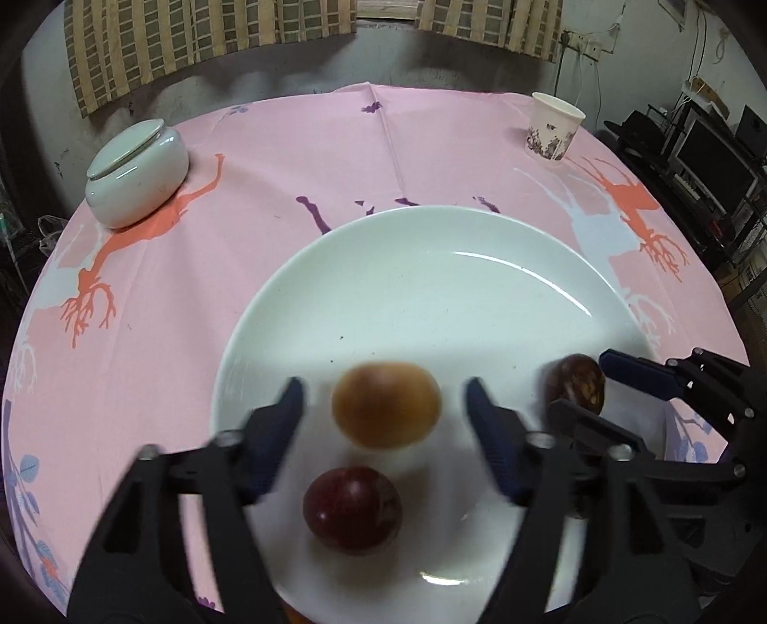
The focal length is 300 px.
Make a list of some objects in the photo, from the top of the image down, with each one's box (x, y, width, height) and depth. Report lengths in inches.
- white paper cup: [526, 92, 60, 69], 10.0 in
- white plate: [211, 206, 440, 418], 7.1 in
- orange-brown oval fruit: [332, 362, 110, 88], 4.3 in

